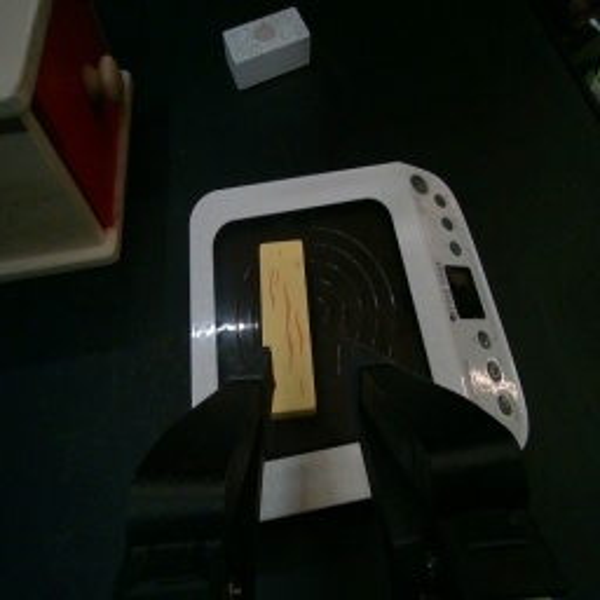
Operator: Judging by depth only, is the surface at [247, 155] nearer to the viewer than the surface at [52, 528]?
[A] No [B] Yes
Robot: [A] No
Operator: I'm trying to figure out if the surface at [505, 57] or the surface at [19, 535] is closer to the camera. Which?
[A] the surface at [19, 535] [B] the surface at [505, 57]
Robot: [A] the surface at [19, 535]
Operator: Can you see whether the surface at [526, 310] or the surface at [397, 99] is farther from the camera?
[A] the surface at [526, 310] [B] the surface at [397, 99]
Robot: [B] the surface at [397, 99]
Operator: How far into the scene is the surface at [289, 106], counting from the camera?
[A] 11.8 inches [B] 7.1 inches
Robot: [A] 11.8 inches
